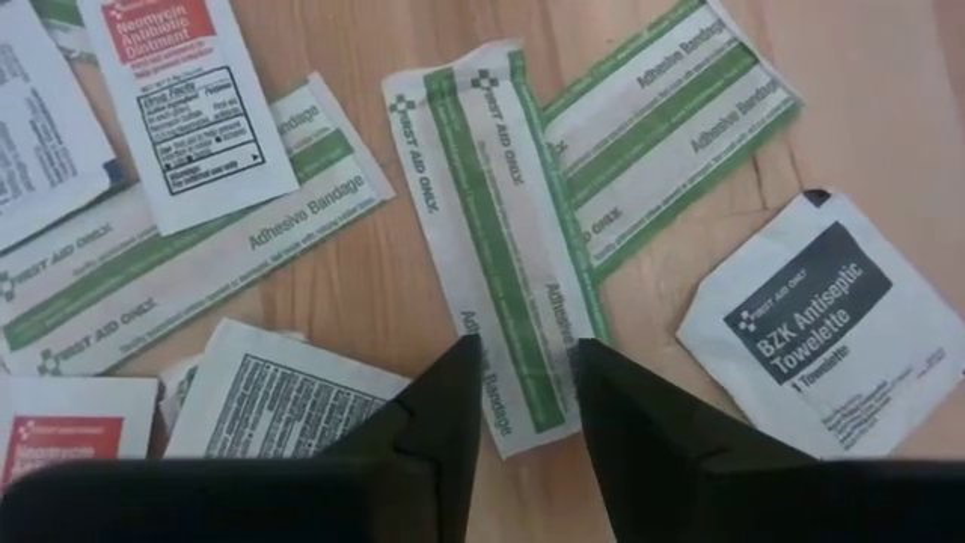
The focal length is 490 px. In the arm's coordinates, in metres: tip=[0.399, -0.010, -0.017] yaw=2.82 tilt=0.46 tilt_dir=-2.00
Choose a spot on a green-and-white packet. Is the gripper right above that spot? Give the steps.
Green-and-white packet: pixel (507, 249)
Spot straight below the gripper: (529, 355)
Error right in the image: about -0.005 m
Error up in the image: about 0.024 m
Image right, in the arm's axes = (cos(yaw), sin(yaw)) = (cos(2.82), sin(2.82)) = (-0.949, 0.316)
Image up, in the arm's axes = (-sin(yaw), cos(yaw)) = (-0.316, -0.949)
Move = error right * image right + error up * image up = -0.005 * (-0.949, 0.316) + 0.024 * (-0.316, -0.949) = (-0.003, -0.024) m
Goal = tip + move = (0.399, -0.010) + (-0.003, -0.024) = (0.396, -0.034) m
Distance to move = sqrt((-0.003)^2 + (-0.024)^2) = 0.024 m
Lined up (within 0.02 m)? 0.024 >= 0.02, so no
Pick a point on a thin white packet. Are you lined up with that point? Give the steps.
Thin white packet: pixel (822, 331)
Spot straight below the gripper: (529, 355)
Error right in the image: about 0.070 m
Error up in the image: about 0.005 m
Image right, in the arm's axes = (cos(yaw), sin(yaw)) = (cos(2.82), sin(2.82)) = (-0.949, 0.316)
Image up, in the arm's axes = (-sin(yaw), cos(yaw)) = (-0.316, -0.949)
Move = error right * image right + error up * image up = 0.070 * (-0.949, 0.316) + 0.005 * (-0.316, -0.949) = (-0.068, 0.017) m
Goal = tip + move = (0.399, -0.010) + (-0.068, 0.017) = (0.331, 0.007) m
Distance to move = sqrt((-0.068)^2 + 0.017^2) = 0.070 m
Lined up (within 0.02 m)? 0.070 >= 0.02, so no
